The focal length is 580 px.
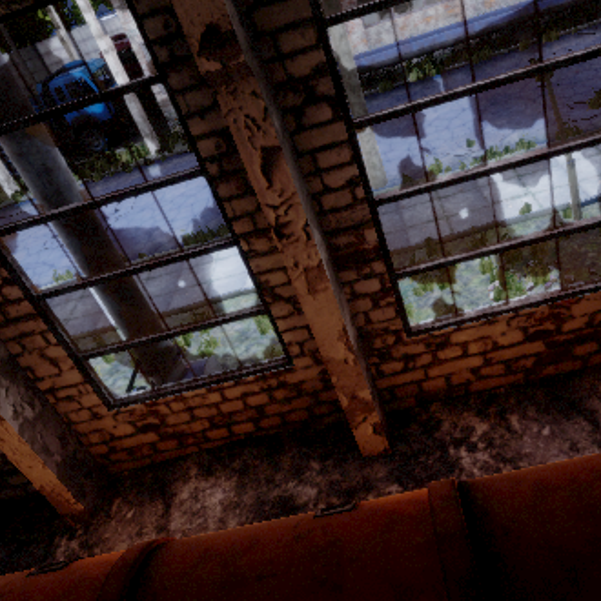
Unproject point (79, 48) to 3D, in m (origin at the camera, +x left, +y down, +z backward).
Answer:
(17.93, -20.59, -47.96)

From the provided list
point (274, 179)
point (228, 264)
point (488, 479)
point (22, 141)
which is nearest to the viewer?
point (488, 479)

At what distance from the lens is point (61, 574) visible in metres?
5.81

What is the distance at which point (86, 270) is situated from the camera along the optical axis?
856 cm

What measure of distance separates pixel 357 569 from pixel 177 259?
4197 millimetres

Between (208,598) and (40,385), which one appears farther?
(40,385)

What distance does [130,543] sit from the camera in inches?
328

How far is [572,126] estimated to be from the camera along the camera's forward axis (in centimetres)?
1518

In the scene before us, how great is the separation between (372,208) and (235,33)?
2692 mm

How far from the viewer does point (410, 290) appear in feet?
38.6

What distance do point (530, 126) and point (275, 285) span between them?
11.9 metres

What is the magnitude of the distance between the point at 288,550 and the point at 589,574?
2.36 m

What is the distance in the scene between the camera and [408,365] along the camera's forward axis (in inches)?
322

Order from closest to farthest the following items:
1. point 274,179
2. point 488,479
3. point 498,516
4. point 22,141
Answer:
point 498,516
point 488,479
point 274,179
point 22,141

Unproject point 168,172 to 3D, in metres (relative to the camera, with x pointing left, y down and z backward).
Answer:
(5.09, -5.02, -22.82)

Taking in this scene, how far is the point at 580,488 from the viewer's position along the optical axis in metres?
4.62

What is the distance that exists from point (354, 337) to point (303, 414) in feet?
6.67

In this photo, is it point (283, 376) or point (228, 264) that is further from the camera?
point (228, 264)

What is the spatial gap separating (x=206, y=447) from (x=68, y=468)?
199 cm

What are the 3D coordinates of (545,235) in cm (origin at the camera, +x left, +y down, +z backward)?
(-300, -80, -697)

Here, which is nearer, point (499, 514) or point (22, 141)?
point (499, 514)

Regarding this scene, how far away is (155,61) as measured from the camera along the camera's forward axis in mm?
5913

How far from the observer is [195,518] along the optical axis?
824 centimetres
